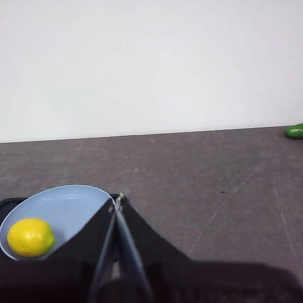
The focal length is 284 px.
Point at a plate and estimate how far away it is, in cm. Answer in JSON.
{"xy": [67, 205], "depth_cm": 54.3}
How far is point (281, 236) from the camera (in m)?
0.436
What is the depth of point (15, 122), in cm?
83.3
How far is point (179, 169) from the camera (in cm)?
63.6
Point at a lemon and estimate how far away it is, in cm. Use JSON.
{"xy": [30, 236], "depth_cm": 41.5}
